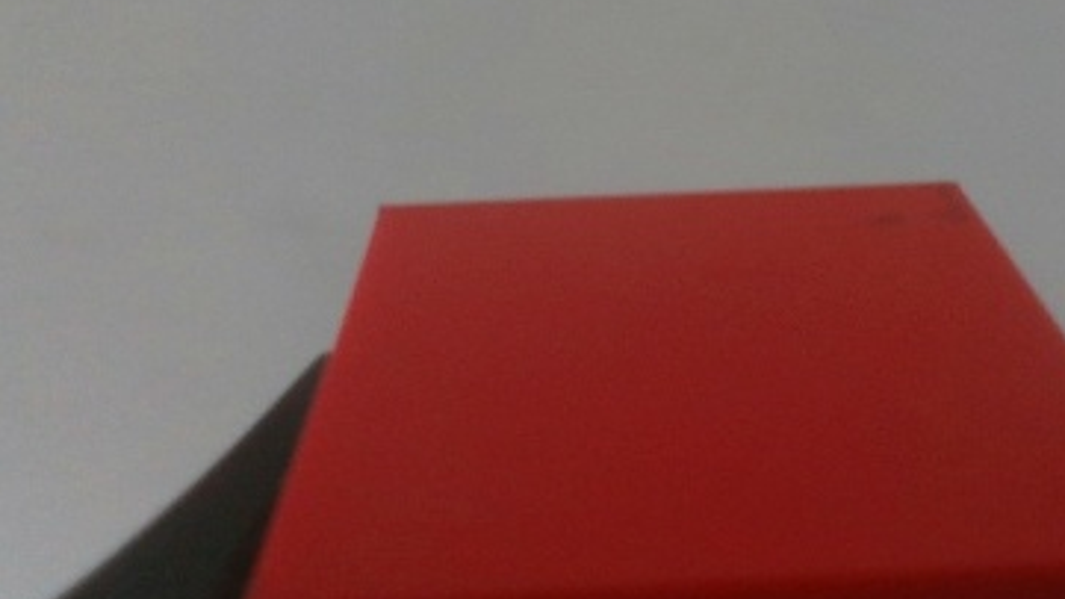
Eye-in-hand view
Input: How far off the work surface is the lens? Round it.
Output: about 0.20 m
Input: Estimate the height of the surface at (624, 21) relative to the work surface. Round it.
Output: about 0.00 m
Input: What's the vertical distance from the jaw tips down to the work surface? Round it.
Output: about 0.09 m
